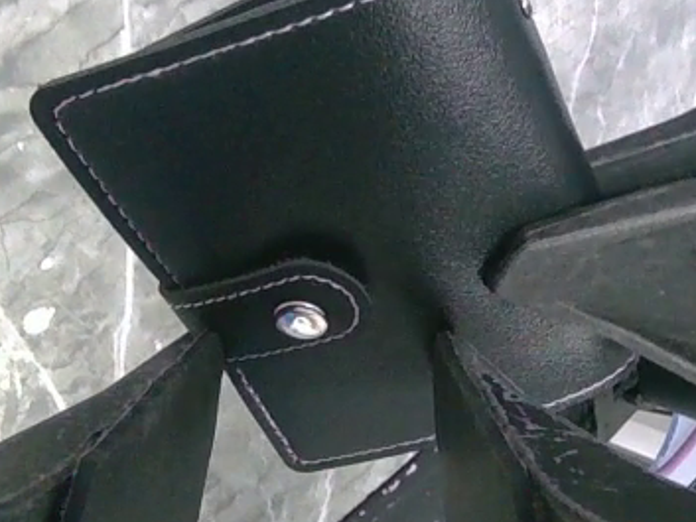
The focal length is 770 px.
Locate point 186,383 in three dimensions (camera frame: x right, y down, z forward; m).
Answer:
(-0.025, 0.019, 0.122)

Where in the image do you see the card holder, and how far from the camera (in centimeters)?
(336, 115), 11.7 centimeters

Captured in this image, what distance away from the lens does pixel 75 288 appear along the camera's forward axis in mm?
211

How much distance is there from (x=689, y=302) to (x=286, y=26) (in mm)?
90

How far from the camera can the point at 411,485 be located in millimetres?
326

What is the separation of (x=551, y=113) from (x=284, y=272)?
5.2 centimetres

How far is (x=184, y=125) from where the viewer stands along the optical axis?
0.118 meters

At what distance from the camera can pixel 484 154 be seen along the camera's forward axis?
4.85 inches

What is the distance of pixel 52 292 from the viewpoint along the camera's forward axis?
207mm

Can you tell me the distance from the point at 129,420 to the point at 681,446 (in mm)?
475

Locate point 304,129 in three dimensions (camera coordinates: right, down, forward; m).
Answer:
(-0.007, -0.020, 0.118)

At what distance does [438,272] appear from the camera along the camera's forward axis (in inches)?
5.40

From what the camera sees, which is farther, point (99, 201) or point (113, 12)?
point (113, 12)

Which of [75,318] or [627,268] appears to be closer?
[627,268]

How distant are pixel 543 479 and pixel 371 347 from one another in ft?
0.240

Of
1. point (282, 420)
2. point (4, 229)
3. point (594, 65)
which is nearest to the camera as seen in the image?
point (282, 420)

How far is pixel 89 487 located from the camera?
8.2 centimetres

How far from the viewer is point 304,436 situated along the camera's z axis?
0.548 ft
